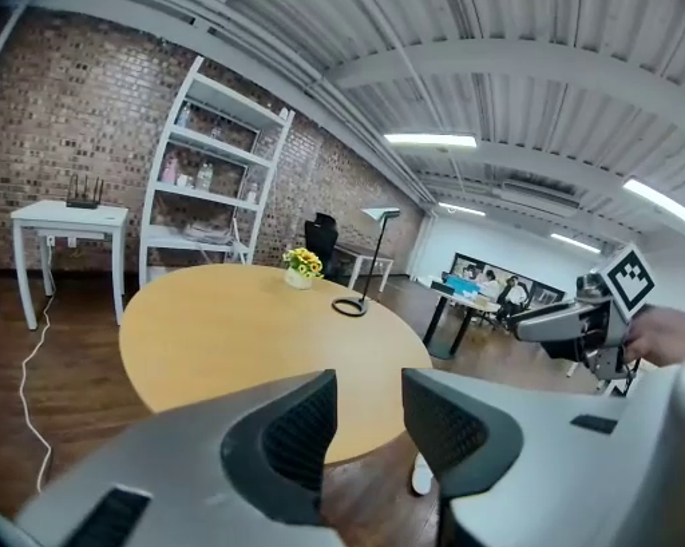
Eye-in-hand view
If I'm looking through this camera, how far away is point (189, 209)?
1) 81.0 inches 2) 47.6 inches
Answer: 1
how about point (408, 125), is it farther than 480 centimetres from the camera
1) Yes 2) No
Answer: 2
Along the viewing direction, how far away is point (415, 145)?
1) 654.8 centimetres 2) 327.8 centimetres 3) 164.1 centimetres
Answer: 2
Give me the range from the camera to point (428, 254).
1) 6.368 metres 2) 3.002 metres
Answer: 1
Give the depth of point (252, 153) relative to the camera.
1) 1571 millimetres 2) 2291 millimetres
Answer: 2
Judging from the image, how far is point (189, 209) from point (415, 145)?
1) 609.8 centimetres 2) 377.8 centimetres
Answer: 2
